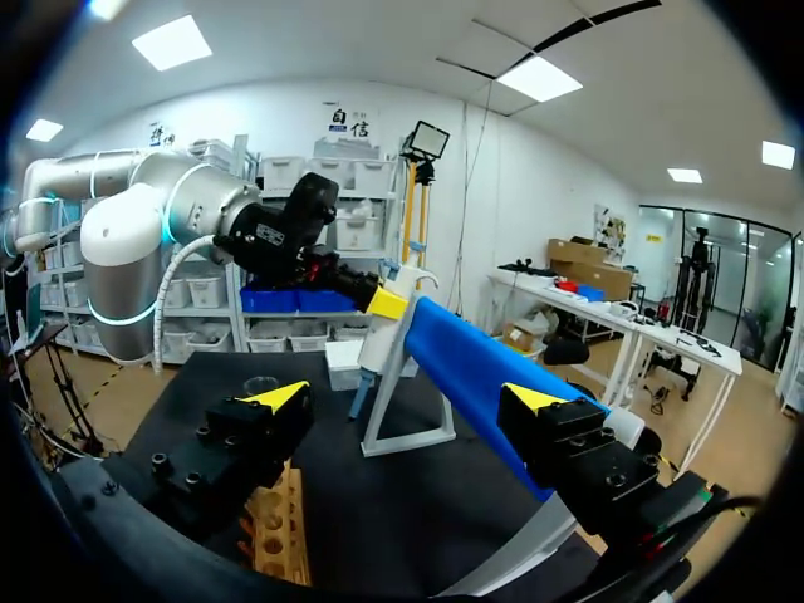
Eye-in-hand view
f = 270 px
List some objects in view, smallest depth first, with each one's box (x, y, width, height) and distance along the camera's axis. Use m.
1. white storage bin: [325, 340, 38, 51], 0.576 m
2. white storage bin: [260, 157, 45, 34], 1.484 m
3. white storage bin: [186, 274, 41, 34], 1.532 m
4. blue plastic bin: [240, 286, 59, 27], 1.596 m
5. white storage bin: [309, 158, 45, 32], 1.635 m
6. blue plastic bin: [578, 285, 28, 17], 1.639 m
7. white storage bin: [188, 324, 46, 29], 1.684 m
8. white storage bin: [354, 160, 40, 37], 1.711 m
9. white storage bin: [335, 215, 47, 35], 1.712 m
10. blue plastic bin: [298, 290, 58, 23], 1.730 m
11. white storage bin: [247, 322, 43, 31], 1.834 m
12. white desk: [489, 269, 150, 137], 1.908 m
13. white storage bin: [290, 320, 38, 32], 2.010 m
14. cardboard box: [550, 261, 83, 39], 2.429 m
15. cardboard box: [548, 239, 60, 26], 2.757 m

